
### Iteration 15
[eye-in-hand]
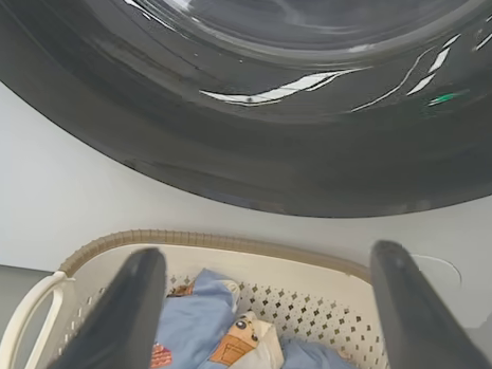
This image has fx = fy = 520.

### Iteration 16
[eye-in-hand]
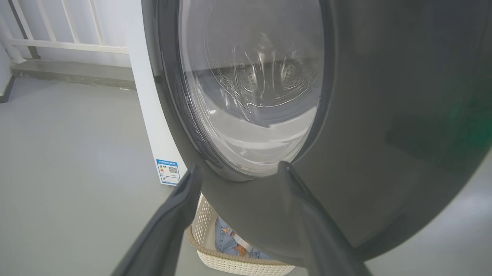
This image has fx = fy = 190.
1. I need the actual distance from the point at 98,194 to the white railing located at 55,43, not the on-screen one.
Roughly 113 centimetres
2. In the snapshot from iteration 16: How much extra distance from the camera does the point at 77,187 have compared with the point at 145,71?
Roughly 18 centimetres
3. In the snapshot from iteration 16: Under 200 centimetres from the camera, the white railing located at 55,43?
Yes
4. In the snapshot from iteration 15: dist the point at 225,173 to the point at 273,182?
Roughly 3 centimetres
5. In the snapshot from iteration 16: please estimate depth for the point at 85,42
Roughly 109 centimetres
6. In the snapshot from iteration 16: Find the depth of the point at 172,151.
Roughly 54 centimetres
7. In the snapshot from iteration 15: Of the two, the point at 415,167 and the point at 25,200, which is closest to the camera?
The point at 415,167
